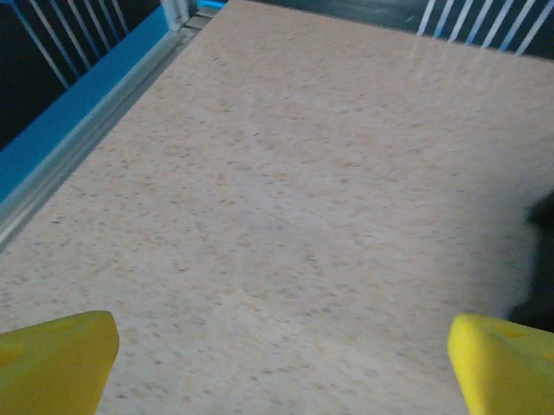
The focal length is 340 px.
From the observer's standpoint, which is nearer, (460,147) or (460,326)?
(460,326)

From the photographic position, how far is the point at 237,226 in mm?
261

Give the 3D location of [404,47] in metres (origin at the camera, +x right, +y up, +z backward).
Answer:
(0.148, 0.186, -0.387)

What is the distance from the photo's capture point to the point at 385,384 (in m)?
0.201

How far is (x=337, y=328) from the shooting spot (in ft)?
0.720

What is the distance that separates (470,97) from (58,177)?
41.5 cm

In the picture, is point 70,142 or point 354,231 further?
point 70,142

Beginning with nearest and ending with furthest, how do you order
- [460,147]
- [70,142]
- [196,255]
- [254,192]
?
[196,255]
[254,192]
[460,147]
[70,142]

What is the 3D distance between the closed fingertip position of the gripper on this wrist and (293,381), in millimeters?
131

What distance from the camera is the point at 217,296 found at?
232 mm

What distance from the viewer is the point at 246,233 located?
0.847 feet

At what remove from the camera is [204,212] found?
0.268 meters

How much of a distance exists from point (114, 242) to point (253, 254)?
106 mm

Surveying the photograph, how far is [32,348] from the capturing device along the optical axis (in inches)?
2.71

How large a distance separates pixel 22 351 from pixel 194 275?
17.3 centimetres

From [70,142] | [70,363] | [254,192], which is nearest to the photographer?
[70,363]

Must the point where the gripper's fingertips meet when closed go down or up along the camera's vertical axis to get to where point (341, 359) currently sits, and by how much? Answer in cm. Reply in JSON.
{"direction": "down", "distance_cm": 6.1}

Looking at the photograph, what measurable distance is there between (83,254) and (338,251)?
189 mm

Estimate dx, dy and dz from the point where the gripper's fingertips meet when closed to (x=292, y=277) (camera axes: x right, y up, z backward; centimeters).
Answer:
(0.9, -1.5, -14.5)

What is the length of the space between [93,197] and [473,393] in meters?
0.285

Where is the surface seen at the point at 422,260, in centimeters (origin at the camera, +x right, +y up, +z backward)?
(10.6, -3.9, -24.4)

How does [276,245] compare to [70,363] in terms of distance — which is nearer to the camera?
[70,363]

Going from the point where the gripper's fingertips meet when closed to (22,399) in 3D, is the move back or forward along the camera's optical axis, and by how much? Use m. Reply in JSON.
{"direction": "back", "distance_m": 0.032}

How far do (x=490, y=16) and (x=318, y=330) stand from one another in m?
0.382

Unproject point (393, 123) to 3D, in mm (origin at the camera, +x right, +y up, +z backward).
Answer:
(111, 80, -321)

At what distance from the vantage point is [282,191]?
10.97 inches

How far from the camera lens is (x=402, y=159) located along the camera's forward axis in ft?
0.971
